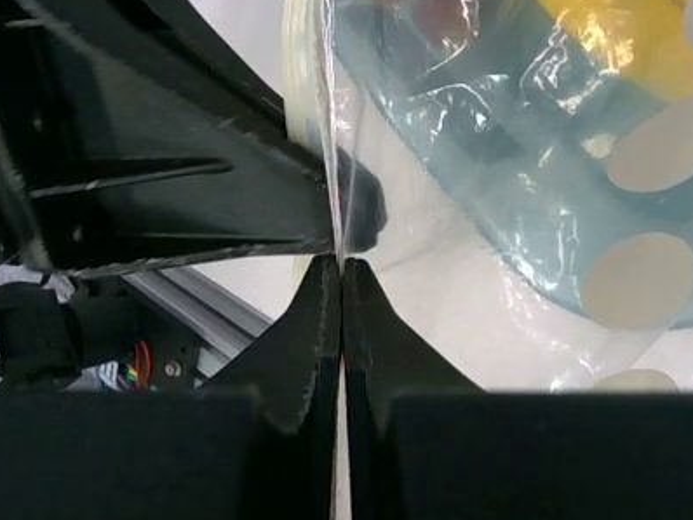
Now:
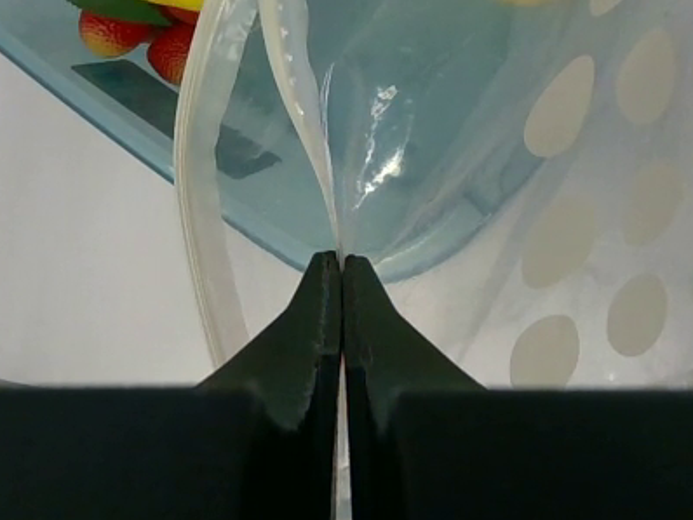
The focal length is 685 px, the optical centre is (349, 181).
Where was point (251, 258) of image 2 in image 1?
[460, 235]
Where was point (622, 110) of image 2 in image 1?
out of view
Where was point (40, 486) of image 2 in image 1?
on the gripper
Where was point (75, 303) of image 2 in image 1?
hidden
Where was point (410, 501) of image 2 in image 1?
on the gripper
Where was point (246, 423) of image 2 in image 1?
on the gripper
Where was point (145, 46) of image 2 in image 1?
out of view
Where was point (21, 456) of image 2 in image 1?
on the gripper
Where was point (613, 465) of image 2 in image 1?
on the gripper
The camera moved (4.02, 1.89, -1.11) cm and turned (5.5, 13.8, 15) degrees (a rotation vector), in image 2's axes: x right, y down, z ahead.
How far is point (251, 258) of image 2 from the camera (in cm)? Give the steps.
In image 1: (460, 235)
Lens distortion: small
Without the rotation = (460, 235) rotated by (-5.5, -13.8, -15) degrees = (315, 291)
Shift in x = 315 - 251 = 64 px
Pixels from centre = 315 - 349 = -34 px
Depth = (focal length * move right - pixels from centre * move ahead) / shift = (685 * 4.02 - (-34) * (-1.11)) / 64 = (2753.7 - 37.74) / 64 = 2715.96 / 64 = 42.4 cm
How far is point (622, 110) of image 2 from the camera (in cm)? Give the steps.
In image 1: out of view, so can't triangulate
Depth ~ 32.3 cm
